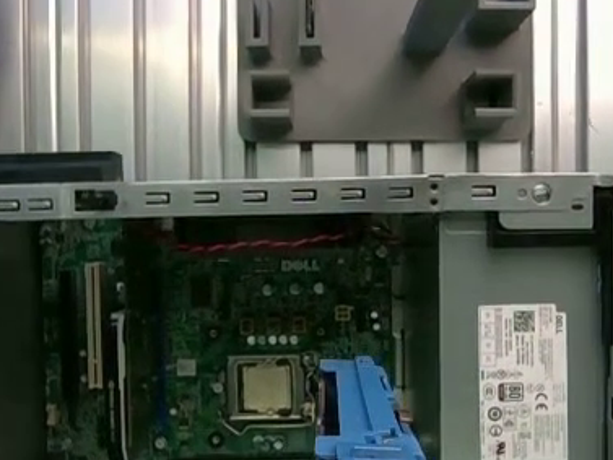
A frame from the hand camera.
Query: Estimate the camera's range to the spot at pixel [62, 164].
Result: 32.7 cm
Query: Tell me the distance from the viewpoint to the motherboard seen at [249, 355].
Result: 44.2 cm
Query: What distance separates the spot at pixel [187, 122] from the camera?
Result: 46.6 cm
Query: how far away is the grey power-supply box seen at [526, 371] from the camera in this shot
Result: 30.2 cm
